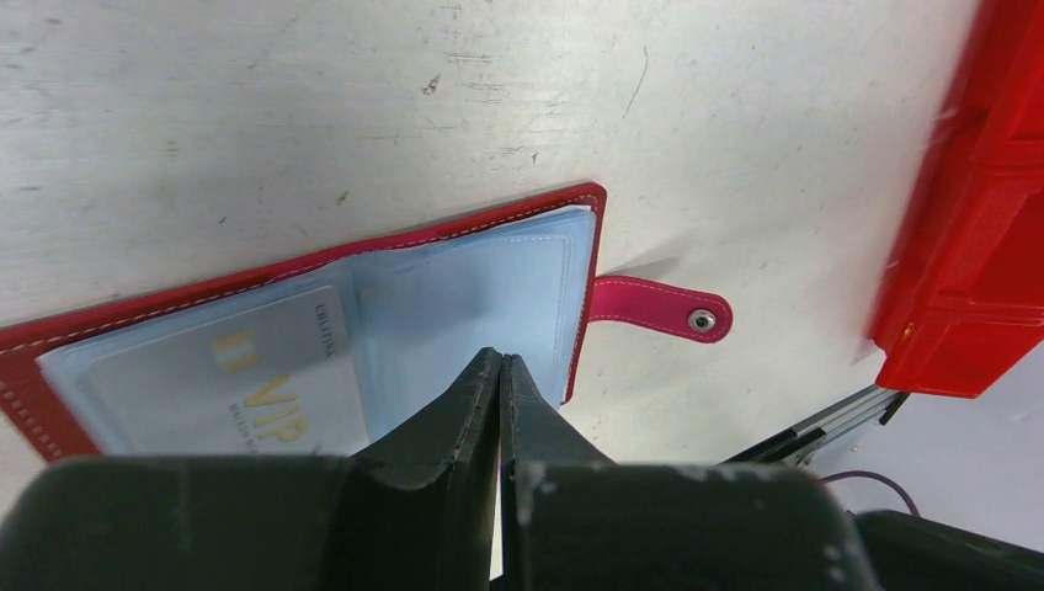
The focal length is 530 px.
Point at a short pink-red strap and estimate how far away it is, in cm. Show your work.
Pixel: (683, 313)
Endpoints: (657, 330), (666, 286)
Apparent size = sqrt((666 - 657)**2 + (330 - 286)**2) = 45 px
True size ~ 1.8 cm
Distance = focal length * true size / apparent size = 530 * 1.8 / 45 = 21.2 cm
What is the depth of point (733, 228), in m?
0.23
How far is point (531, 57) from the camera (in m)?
0.13
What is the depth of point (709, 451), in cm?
40.0
